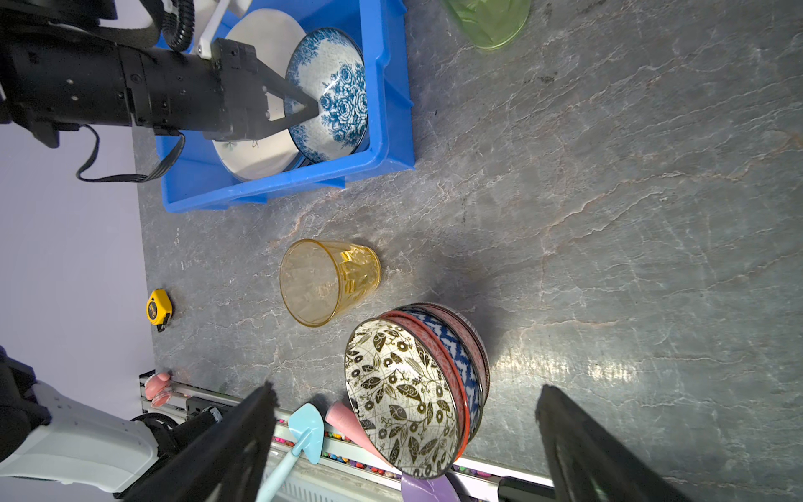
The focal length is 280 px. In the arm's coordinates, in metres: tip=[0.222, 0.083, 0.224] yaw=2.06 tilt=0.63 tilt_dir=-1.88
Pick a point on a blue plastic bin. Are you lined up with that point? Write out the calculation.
Blue plastic bin: pixel (391, 88)
Going straight down, the gripper lands at: (499, 289)
Error right in the picture ≈ -0.088 m
Error up in the picture ≈ 0.179 m
Picture right, in the arm's axes = (cos(yaw), sin(yaw)) = (cos(2.06), sin(2.06)) = (-0.470, 0.883)
Picture up, in the arm's axes = (-sin(yaw), cos(yaw)) = (-0.883, -0.470)
Move = error right × picture right + error up × picture up = -0.088 × (-0.470, 0.883) + 0.179 × (-0.883, -0.470) = (-0.117, -0.162) m
Target = tip + move = (0.222, 0.083) + (-0.117, -0.162) = (0.105, -0.079) m
Distance to move = √((-0.117)² + (-0.162)²) = 0.200 m
Lined up (within 0.02 m)? 0.200 ≥ 0.02, so no
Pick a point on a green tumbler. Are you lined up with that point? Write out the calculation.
Green tumbler: pixel (489, 21)
Going straight down, the gripper lands at: (499, 289)
Error right in the picture ≈ -0.002 m
Error up in the picture ≈ 0.215 m
Picture right, in the arm's axes = (cos(yaw), sin(yaw)) = (cos(2.06), sin(2.06)) = (-0.470, 0.883)
Picture up, in the arm's axes = (-sin(yaw), cos(yaw)) = (-0.883, -0.470)
Move = error right × picture right + error up × picture up = -0.002 × (-0.470, 0.883) + 0.215 × (-0.883, -0.470) = (-0.189, -0.103) m
Target = tip + move = (0.222, 0.083) + (-0.189, -0.103) = (0.033, -0.020) m
Distance to move = √((-0.189)² + (-0.103)²) = 0.215 m
Lined up (within 0.02 m)? 0.215 ≥ 0.02, so no
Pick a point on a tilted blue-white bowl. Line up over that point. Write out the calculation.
Tilted blue-white bowl: pixel (343, 95)
Going straight down, the gripper lands at: (499, 289)
Error right in the picture ≈ -0.158 m
Error up in the picture ≈ 0.193 m
Picture right, in the arm's axes = (cos(yaw), sin(yaw)) = (cos(2.06), sin(2.06)) = (-0.470, 0.883)
Picture up, in the arm's axes = (-sin(yaw), cos(yaw)) = (-0.883, -0.470)
Move = error right × picture right + error up × picture up = -0.158 × (-0.470, 0.883) + 0.193 × (-0.883, -0.470) = (-0.096, -0.230) m
Target = tip + move = (0.222, 0.083) + (-0.096, -0.230) = (0.126, -0.147) m
Distance to move = √((-0.096)² + (-0.230)²) = 0.249 m
Lined up to begin with (within 0.02 m)? 0.249 ≥ 0.02, so no
